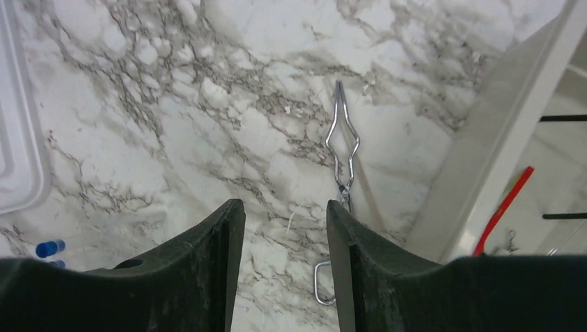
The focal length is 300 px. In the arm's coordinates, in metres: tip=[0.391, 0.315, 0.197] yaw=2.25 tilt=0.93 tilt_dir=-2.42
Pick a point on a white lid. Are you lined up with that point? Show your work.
White lid: at (25, 173)
Where the gripper would land if lowered straight down: (301, 194)
Gap right in the image ~ -0.310 m
Gap up in the image ~ 0.025 m
Image right, in the arm's axes = (cos(yaw), sin(yaw)) = (cos(2.25), sin(2.25)) = (-0.628, 0.778)
Image up, in the arm's axes = (-sin(yaw), cos(yaw)) = (-0.778, -0.628)
Move = gap right * image right + gap up * image up = -0.310 * (-0.628, 0.778) + 0.025 * (-0.778, -0.628) = (0.175, -0.257) m
Target = tip + move = (0.391, 0.315) + (0.175, -0.257) = (0.566, 0.058) m
Length of the move = sqrt(0.175**2 + (-0.257)**2) = 0.311 m
Lined up (within 0.02 m)? 0.311 >= 0.02, so no
